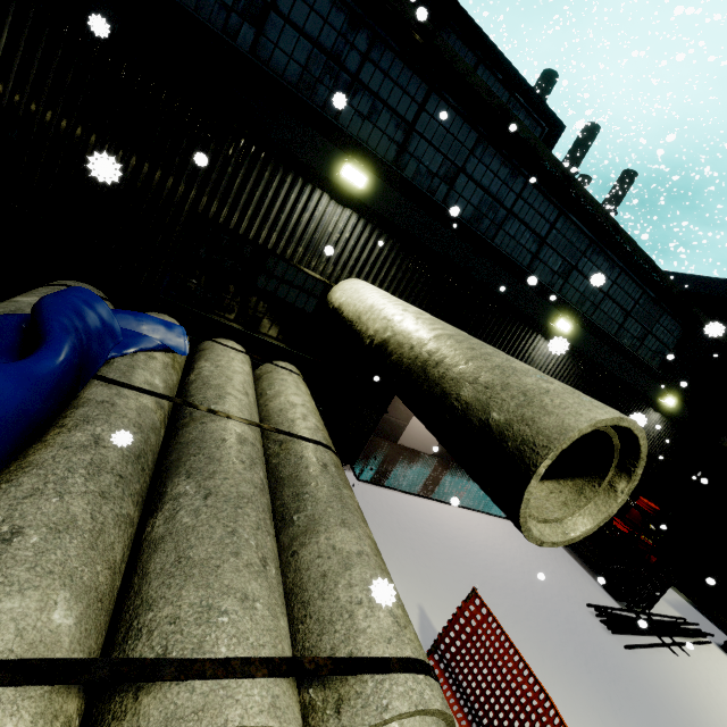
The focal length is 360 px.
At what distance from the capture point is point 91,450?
2594 millimetres

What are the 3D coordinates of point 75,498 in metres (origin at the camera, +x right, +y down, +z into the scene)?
(-1.75, 0.82, 2.21)

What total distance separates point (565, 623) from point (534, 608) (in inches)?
28.7

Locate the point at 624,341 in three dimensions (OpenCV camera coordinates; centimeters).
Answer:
(734, -62, 1023)

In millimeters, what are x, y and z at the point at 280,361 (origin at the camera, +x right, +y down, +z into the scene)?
(-1555, -32, 6770)

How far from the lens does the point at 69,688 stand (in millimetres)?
1593

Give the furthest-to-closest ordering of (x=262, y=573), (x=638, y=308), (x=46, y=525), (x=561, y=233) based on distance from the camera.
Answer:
(x=638, y=308), (x=561, y=233), (x=262, y=573), (x=46, y=525)

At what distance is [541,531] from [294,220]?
5650 mm

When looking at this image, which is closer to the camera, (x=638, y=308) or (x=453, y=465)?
(x=638, y=308)

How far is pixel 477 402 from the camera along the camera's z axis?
2.81 m

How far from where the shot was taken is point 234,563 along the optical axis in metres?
2.33

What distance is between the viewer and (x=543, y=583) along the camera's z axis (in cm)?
815

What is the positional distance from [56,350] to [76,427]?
0.63 metres

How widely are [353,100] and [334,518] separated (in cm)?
628

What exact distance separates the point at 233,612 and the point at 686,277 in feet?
66.2

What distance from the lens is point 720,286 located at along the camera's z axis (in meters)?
14.2

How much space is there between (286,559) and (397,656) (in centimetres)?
115

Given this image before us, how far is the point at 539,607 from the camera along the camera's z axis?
7.19 m

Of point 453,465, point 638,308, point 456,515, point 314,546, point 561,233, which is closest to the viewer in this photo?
point 314,546

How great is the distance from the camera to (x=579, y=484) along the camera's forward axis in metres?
2.83

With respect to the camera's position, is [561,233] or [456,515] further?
[456,515]

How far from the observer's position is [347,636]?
7.83ft

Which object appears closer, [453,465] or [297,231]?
[297,231]
